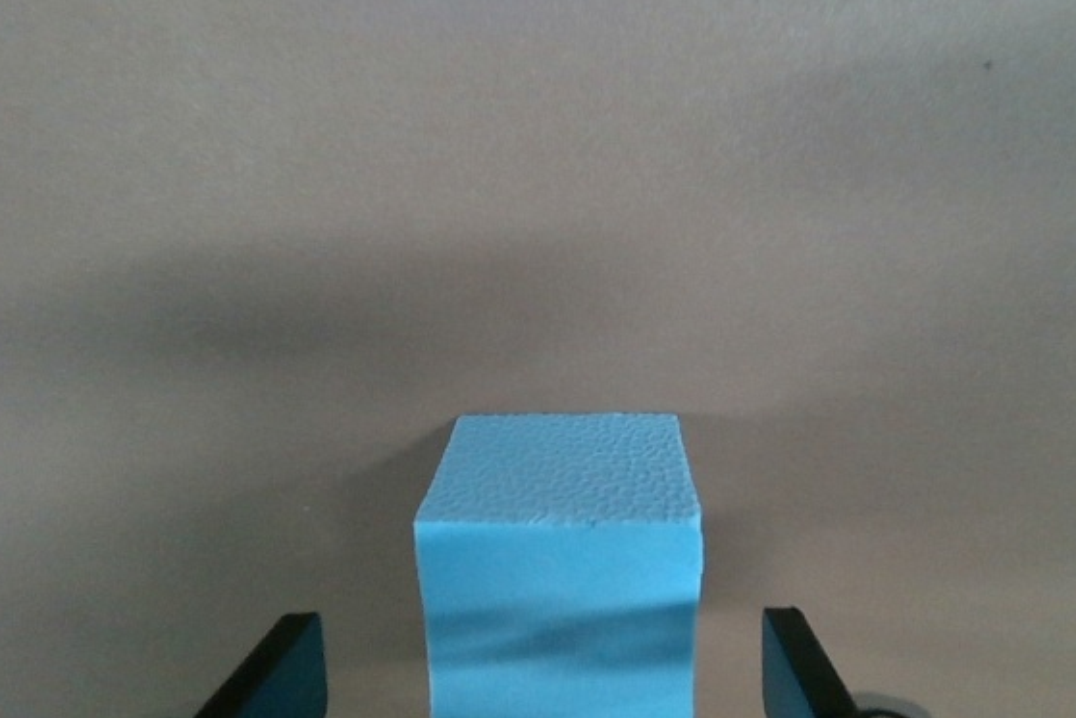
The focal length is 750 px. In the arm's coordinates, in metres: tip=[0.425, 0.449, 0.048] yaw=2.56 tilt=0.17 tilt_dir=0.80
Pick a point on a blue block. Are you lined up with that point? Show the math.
Blue block: pixel (561, 589)
Going straight down, the gripper lands at: (544, 624)
Gap right in the image ~ 0.005 m
Gap up in the image ~ 0.019 m
Image right, in the arm's axes = (cos(yaw), sin(yaw)) = (cos(2.56), sin(2.56)) = (-0.836, 0.549)
Image up, in the arm's axes = (-sin(yaw), cos(yaw)) = (-0.549, -0.836)
Move = gap right * image right + gap up * image up = 0.005 * (-0.836, 0.549) + 0.019 * (-0.549, -0.836) = (-0.015, -0.013) m
Goal = tip + move = (0.425, 0.449) + (-0.015, -0.013) = (0.410, 0.436) m
Distance to move = sqrt((-0.015)**2 + (-0.013)**2) = 0.01985 m
Lined up (within 0.02 m)? 0.01985 < 0.02, so yes
